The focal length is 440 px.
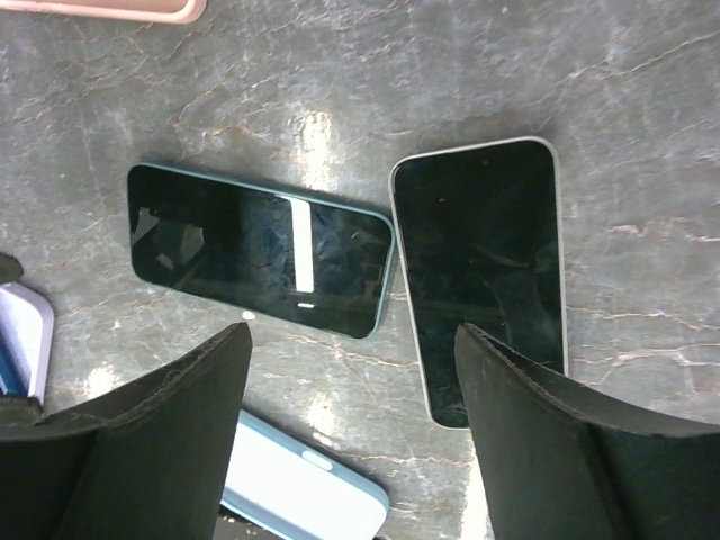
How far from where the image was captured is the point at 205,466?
105mm

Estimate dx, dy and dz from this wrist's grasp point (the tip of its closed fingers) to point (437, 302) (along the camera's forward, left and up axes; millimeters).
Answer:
(65, -40, 6)

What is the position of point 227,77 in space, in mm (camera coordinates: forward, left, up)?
(210, 62, 93)

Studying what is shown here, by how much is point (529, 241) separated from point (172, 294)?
20.2 cm

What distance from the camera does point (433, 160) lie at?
0.625 ft

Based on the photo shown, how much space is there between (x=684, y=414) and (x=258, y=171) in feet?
0.79

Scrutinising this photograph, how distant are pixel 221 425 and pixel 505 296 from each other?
140 millimetres

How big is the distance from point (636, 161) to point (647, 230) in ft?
0.10

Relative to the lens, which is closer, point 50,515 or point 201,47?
point 50,515

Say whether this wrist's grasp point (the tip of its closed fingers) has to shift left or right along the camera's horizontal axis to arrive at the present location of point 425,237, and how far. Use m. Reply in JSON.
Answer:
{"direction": "right", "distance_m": 0.033}

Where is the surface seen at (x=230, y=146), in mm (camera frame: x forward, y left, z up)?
(222, 65, 63)

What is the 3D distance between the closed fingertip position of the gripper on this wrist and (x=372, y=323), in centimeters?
7.9

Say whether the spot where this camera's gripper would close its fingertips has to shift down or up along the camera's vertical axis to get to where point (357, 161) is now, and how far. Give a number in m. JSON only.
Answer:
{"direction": "up", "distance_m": 0.073}

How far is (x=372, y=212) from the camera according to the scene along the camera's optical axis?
0.702 ft

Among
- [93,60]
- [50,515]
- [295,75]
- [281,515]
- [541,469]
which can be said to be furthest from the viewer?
[281,515]

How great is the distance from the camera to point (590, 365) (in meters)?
0.21

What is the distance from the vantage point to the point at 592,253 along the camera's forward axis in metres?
0.20

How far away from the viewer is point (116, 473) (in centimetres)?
6.7

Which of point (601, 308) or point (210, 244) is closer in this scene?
point (601, 308)

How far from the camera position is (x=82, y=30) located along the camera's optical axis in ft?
0.72

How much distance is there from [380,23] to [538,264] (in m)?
0.12

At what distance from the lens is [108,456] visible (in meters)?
0.07

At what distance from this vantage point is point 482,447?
12.0 centimetres

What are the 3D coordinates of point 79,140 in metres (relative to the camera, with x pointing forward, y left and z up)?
(0.244, 0.156, 0.073)

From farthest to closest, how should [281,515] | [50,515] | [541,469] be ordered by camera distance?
[281,515]
[541,469]
[50,515]

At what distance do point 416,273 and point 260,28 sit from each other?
0.439ft
